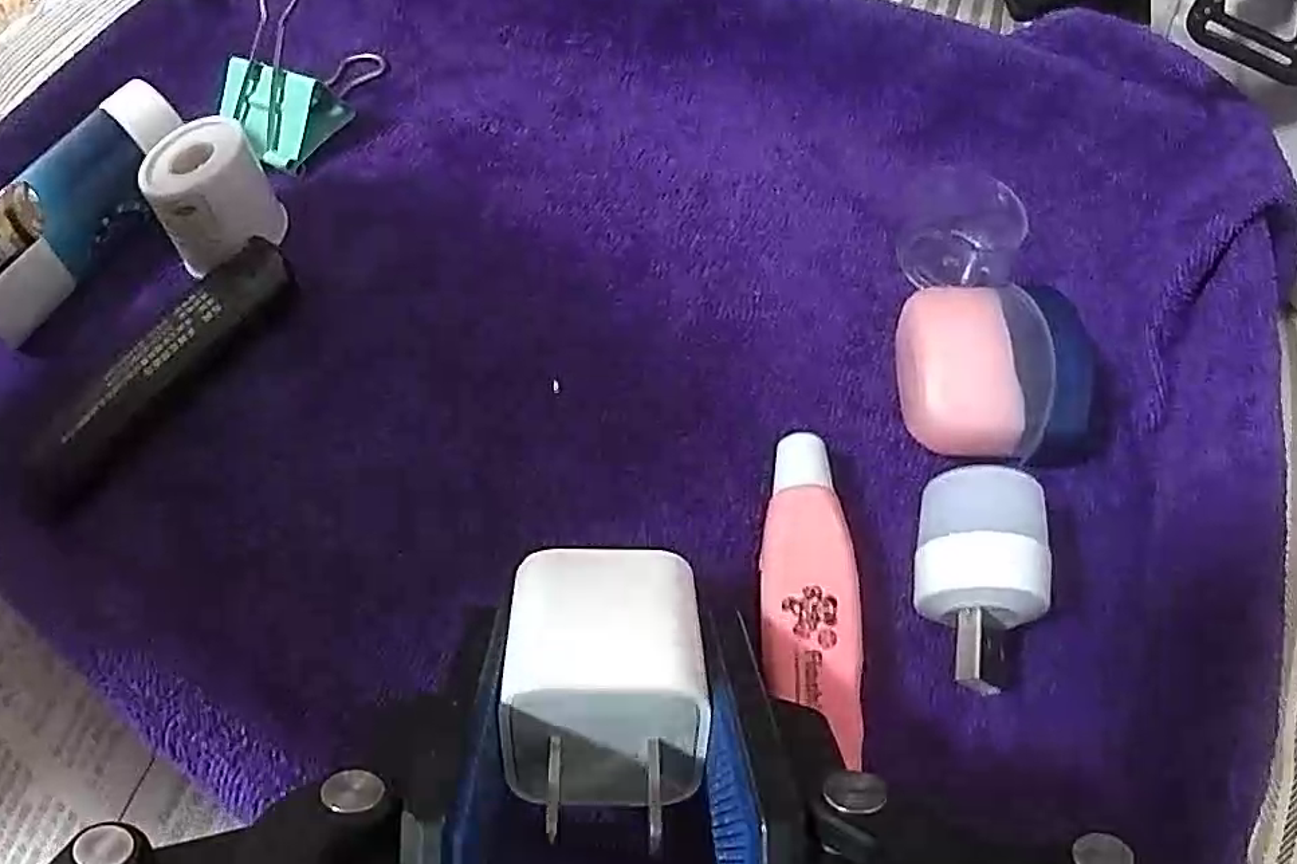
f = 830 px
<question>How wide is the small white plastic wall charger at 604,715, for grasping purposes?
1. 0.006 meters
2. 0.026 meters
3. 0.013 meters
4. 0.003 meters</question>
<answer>2.</answer>
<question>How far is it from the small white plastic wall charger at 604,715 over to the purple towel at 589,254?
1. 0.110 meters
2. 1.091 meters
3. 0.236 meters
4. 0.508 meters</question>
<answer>1.</answer>
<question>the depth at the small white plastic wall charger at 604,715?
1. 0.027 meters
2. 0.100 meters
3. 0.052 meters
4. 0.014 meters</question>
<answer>2.</answer>
